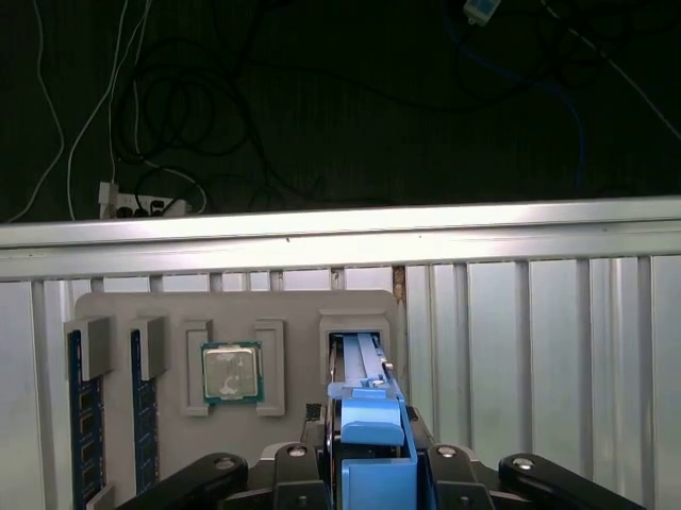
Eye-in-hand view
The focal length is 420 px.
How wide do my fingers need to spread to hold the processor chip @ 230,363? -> Maybe 1.3 inches.
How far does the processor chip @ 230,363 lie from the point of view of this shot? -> Around 10.2 inches.
